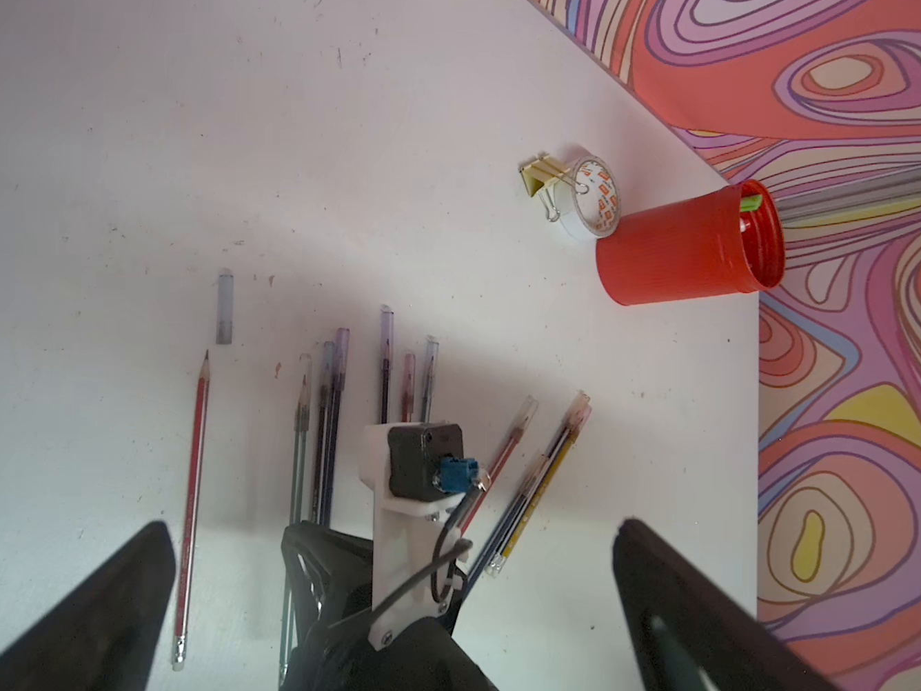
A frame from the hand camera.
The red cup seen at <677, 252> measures 97 millimetres across.
